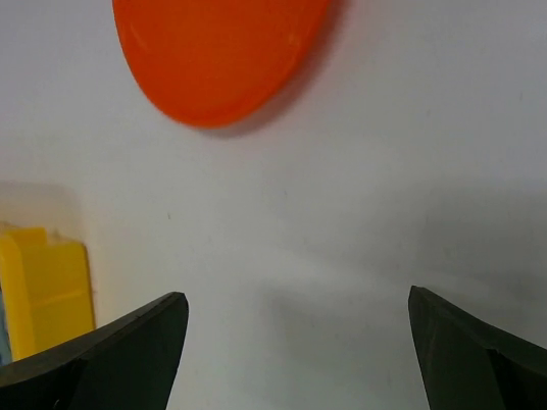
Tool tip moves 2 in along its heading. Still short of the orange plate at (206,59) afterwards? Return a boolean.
True

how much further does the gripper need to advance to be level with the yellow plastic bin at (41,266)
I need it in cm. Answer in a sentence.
Along the tool axis, the yellow plastic bin at (41,266) sits beyond the tool tip by 9.6 cm.

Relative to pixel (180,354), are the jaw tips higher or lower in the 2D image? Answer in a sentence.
The jaw tips are higher in the 2D image.

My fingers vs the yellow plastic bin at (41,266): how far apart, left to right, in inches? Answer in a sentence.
Taken left-right from the claw, the yellow plastic bin at (41,266) is located 7.5 in to the left.

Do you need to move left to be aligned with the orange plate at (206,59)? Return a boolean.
True

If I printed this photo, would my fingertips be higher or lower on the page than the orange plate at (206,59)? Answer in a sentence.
The fingertips are lower in the photo.

